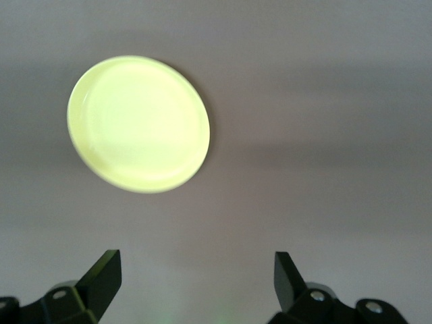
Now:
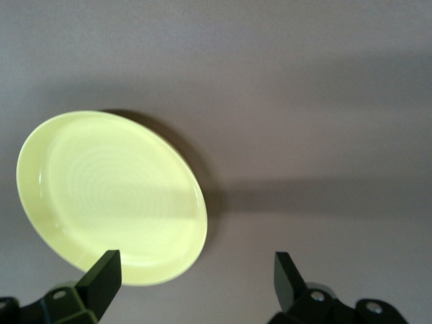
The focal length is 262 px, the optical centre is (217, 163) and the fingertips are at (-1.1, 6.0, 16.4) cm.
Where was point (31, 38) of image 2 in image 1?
[89, 1]
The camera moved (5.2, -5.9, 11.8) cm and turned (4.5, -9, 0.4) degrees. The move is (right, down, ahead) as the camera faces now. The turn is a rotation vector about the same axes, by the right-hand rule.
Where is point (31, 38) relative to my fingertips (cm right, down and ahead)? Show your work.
Same point in image 1: (89, 1)
Lens distortion: small
Corrected for the turn = (89, 1) rotated by (-4.5, 9, -0.4) degrees = (140, 37)
Disparity in x = 140 - 31 = 109 px
Pixels from centre = 140 - 217 = -77 px
Depth = (focal length * move right - pixels from centre * move ahead) / disparity = (262 * 5.2 - (-77) * 11.8) / 109 = (1362.4 - (-908.6)) / 109 = 2271 / 109 = 20.8 cm
Right of the camera: about -15.0 cm
Down from the camera: about -10.0 cm
Offset = (right, down, depth) - fingertips = (-15.0, -10.0, 20.8) - (-1.1, 6.0, 16.4) = (-13.9, -16.0, 4.4) cm
Would the fingertips close on that exact spot? no
